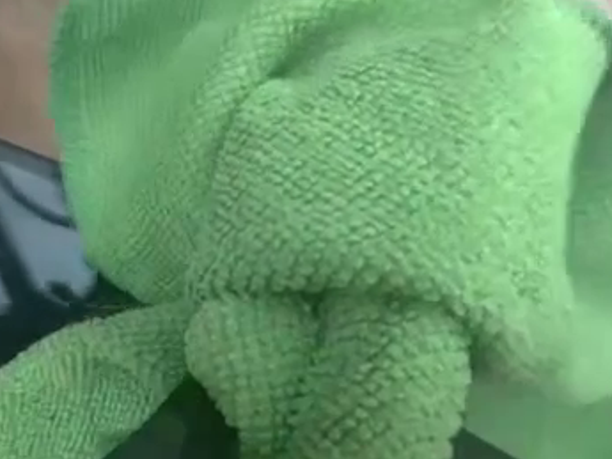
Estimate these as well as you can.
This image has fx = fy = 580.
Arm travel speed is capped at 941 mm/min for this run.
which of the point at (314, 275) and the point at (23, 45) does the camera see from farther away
The point at (23, 45).
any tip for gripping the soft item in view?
pinch a thick fold and lift slowly
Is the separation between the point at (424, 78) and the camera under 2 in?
Nope.
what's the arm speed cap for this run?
The cap is 941 mm/min.
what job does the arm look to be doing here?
It seems to be handling a bunched-up cloth, possibly to wipe a surface or move the cloth.
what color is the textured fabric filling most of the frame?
light green
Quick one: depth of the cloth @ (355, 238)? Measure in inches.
3.0 in.
